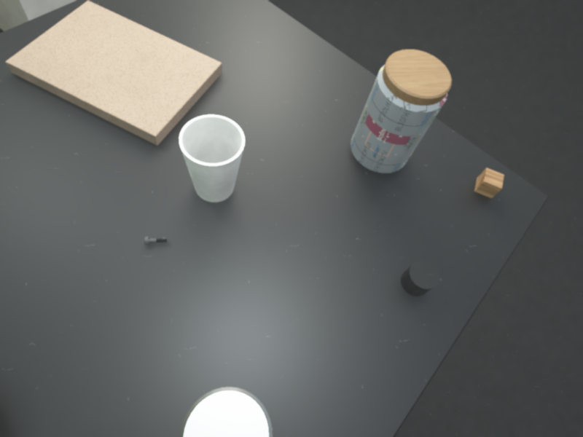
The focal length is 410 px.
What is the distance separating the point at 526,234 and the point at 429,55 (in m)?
1.076

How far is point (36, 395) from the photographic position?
0.400m

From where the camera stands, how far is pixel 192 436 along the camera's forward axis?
1.218 ft

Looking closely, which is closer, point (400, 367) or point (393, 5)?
point (400, 367)

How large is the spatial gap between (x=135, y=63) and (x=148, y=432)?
48.6 centimetres

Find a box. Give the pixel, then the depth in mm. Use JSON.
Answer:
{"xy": [117, 71], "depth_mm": 586}

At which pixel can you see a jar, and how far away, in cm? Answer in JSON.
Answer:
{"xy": [400, 109], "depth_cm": 47.8}

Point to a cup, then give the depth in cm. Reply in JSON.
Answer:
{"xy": [212, 148], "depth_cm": 51.5}

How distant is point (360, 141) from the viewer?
22.13 inches

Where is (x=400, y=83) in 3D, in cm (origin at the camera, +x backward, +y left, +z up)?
(-46.5, -12.3, 15.3)

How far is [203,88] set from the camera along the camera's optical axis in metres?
0.607

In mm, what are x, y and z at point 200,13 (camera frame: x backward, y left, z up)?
(-701, 155, 350)

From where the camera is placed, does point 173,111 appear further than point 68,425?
Yes

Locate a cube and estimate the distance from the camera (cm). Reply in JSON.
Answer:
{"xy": [489, 183], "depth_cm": 57.4}

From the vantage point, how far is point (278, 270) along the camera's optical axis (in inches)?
19.55

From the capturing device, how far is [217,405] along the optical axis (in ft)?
1.267

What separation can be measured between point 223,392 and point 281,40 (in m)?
0.560

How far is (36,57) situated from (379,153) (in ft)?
1.631

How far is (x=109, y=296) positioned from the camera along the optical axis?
454mm

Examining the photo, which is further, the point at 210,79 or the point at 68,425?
the point at 210,79

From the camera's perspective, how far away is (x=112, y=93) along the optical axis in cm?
56.6
